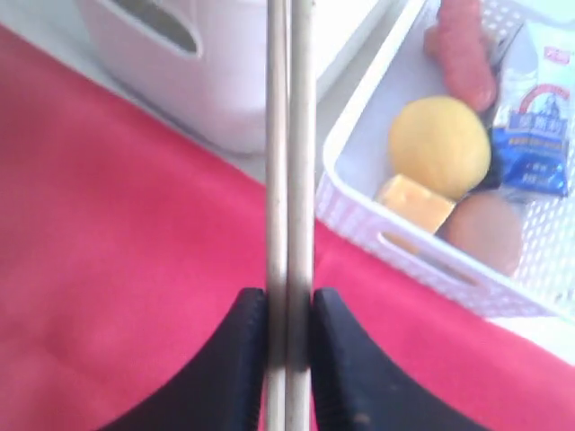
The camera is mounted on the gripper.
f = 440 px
**Question:** the depth at point 147,171? Tell me briefly.
**Answer:** Its depth is about 27.0 cm.

**Question:** How far is the sausage near 463,49 from where the picture was taken? Tell me briefly.
**Answer:** 28.7 cm or so.

**Question:** distance from point 324,182 to the milk carton near 539,135? Tell me briefly.
**Answer:** I get 14.3 cm.

**Question:** Guess how far the egg near 485,233 is from the lens. Tell me briefly.
**Answer:** Its depth is about 25.3 cm.

